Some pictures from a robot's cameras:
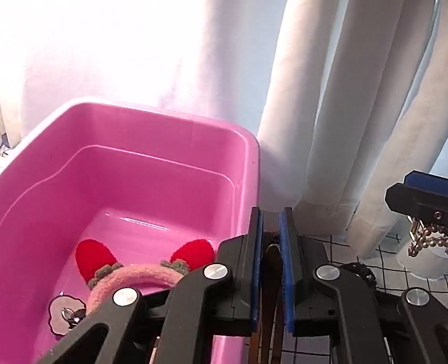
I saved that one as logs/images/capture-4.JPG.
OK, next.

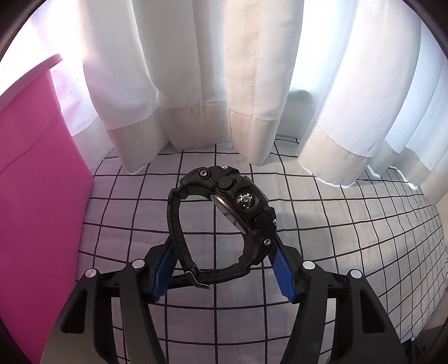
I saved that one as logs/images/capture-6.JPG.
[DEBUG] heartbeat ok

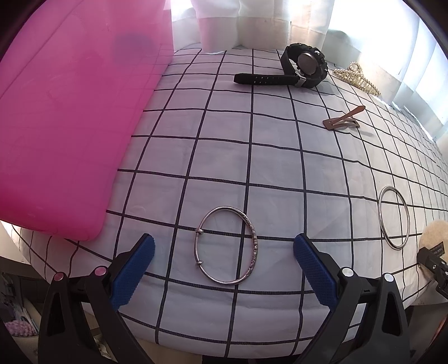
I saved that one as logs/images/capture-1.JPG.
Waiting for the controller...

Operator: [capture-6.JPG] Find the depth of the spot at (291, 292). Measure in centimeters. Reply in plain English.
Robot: Depth: 6.3 centimeters.
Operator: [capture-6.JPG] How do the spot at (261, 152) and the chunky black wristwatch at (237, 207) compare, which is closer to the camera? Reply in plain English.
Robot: The chunky black wristwatch at (237, 207) is closest.
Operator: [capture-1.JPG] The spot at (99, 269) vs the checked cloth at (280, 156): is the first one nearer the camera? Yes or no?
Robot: Yes
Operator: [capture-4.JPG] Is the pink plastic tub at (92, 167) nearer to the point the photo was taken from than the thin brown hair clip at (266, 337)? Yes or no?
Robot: No
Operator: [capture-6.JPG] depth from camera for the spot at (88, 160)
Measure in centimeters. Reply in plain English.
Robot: Around 21.9 centimeters.
